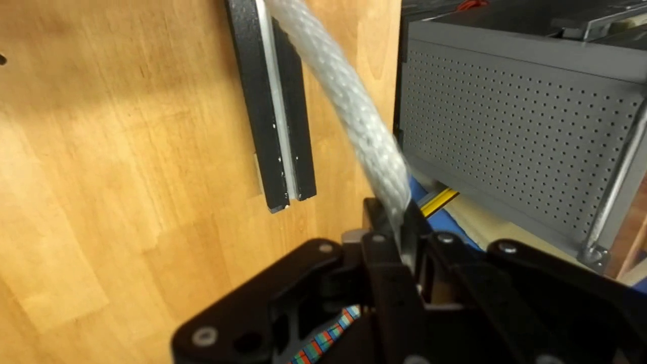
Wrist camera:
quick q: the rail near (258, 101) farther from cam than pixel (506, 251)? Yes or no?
yes
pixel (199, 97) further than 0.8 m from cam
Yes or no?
no
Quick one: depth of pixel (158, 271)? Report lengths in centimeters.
49.1
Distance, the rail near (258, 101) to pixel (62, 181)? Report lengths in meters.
0.219
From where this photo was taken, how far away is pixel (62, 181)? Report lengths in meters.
0.387
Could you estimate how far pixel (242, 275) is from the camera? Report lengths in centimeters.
56.8
